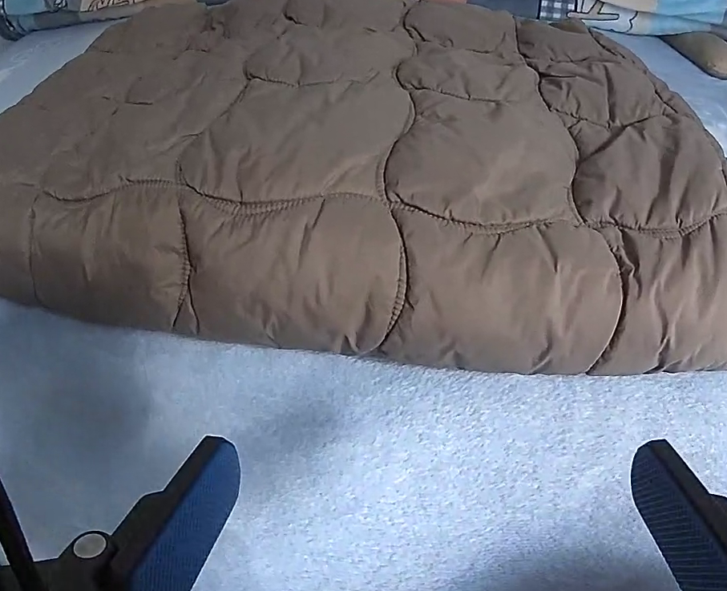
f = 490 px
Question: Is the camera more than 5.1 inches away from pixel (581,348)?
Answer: Yes

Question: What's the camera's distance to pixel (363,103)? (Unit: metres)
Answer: 0.24 metres

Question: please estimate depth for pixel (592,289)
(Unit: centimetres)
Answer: 20 centimetres

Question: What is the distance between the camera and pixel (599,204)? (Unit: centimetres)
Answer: 22 centimetres

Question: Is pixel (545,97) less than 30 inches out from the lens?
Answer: Yes

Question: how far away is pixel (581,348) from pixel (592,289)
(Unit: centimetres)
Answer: 3 centimetres

